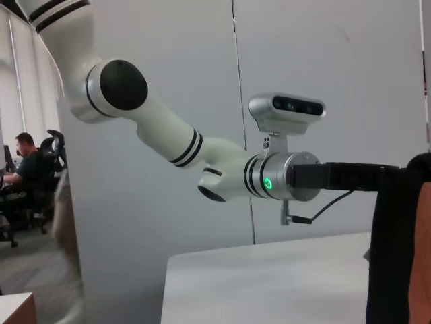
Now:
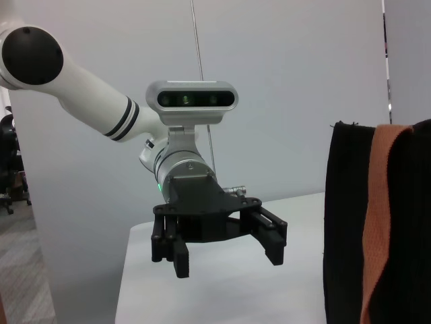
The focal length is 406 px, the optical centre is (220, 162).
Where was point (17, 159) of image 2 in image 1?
[53, 181]
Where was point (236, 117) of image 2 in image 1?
hidden
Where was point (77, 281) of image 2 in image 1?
[115, 305]
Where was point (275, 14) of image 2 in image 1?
[316, 55]
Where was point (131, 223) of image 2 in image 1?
[171, 252]
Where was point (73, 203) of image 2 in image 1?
[116, 228]
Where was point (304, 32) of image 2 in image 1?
[344, 72]
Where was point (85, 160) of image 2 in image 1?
[129, 188]
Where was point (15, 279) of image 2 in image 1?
[46, 298]
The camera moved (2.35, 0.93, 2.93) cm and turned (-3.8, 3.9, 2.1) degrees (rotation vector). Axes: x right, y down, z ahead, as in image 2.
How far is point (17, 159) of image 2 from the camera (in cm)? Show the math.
Match in image 1: (53, 181)
Lens distortion: small
Corrected for the turn = (53, 181) rotated by (3.8, -3.9, -2.1) degrees = (20, 161)
Disparity in x = 20 − 17 = 3 px, too small to triangulate
Estimated depth ≈ 468.8 cm
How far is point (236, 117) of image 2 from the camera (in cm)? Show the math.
Match in image 1: hidden, so can't triangulate
Estimated depth ≈ 86.4 cm
